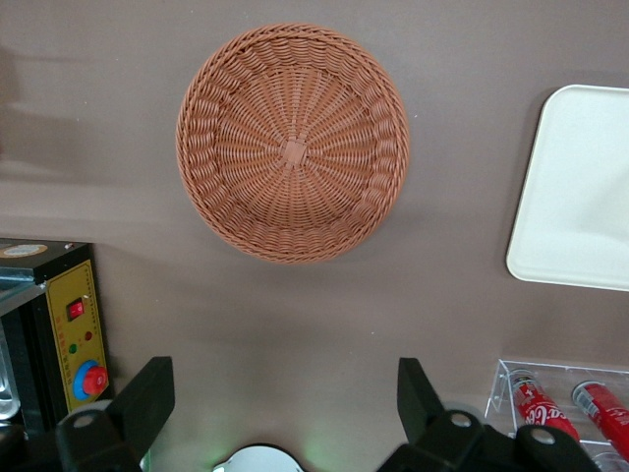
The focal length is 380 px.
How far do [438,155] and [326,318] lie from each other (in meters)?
0.29

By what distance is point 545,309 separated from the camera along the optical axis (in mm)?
569

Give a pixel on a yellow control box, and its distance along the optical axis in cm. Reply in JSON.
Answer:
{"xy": [74, 329], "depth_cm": 55.1}

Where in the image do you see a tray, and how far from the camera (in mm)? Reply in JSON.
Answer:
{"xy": [581, 197], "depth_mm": 517}

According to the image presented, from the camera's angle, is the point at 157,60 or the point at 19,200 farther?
the point at 19,200

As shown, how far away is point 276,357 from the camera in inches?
24.60

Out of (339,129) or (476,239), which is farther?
(476,239)

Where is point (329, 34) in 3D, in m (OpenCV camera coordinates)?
(0.014, -0.238, 0.437)

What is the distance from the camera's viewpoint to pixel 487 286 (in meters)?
0.56

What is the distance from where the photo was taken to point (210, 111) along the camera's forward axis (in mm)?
495

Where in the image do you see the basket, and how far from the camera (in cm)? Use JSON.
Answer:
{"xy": [293, 144], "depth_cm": 51.6}

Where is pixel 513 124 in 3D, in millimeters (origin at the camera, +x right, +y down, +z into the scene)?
(259, -154, 500)

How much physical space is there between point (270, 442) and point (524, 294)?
0.49 m

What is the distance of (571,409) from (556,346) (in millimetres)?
113

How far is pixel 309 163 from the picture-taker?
0.52m

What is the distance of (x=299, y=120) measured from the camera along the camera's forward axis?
0.51 m

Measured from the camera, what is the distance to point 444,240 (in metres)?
0.55

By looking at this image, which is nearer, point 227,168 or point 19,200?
point 227,168

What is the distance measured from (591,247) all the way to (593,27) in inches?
11.14

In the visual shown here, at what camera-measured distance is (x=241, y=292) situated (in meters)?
0.60
